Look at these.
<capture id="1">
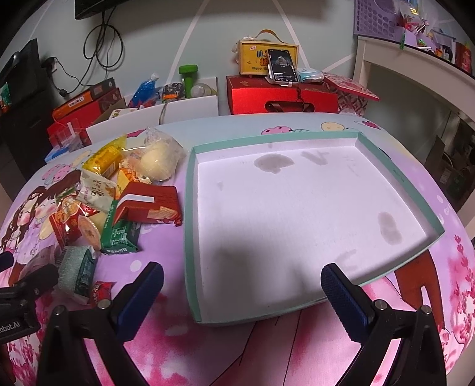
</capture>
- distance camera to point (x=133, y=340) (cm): 10.9
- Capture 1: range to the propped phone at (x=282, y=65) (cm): 47.5
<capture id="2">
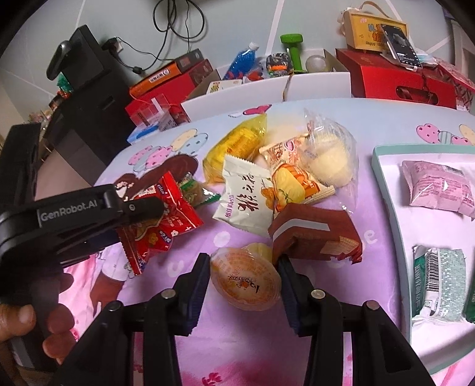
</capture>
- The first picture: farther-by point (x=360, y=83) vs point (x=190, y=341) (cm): 46.4
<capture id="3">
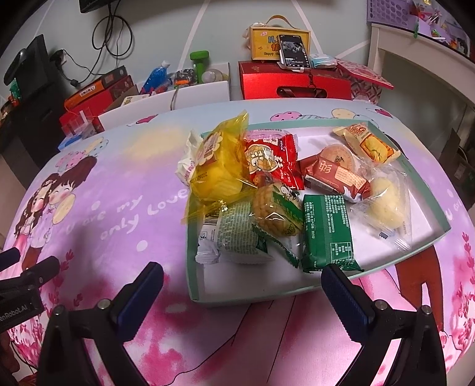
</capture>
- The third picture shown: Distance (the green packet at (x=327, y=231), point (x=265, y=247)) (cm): 5.5
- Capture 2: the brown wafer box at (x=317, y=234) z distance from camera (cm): 11.2
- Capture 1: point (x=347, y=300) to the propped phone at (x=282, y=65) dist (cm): 60.6
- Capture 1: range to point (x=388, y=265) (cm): 14.0
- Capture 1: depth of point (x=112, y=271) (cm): 15.8
